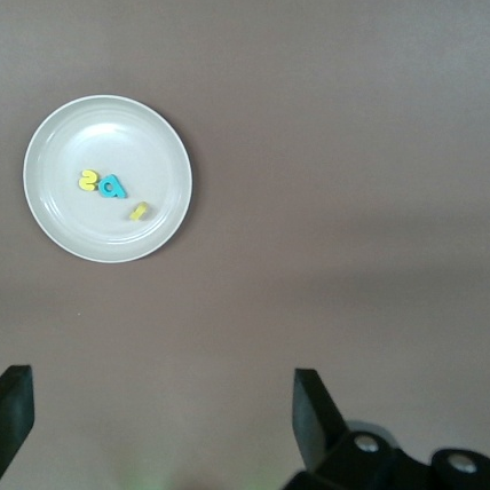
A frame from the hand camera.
### Is the beige plate at (56, 141) further left than the gripper is? Reply YES or NO.
YES.

### How far ahead of your fingertips is the beige plate at (56, 141), counting only the way the gripper faces?
37.8cm.

### Measure how far the beige plate at (56, 141) sits above or below the gripper's centerline in the wrist view.
Up 10.7cm.

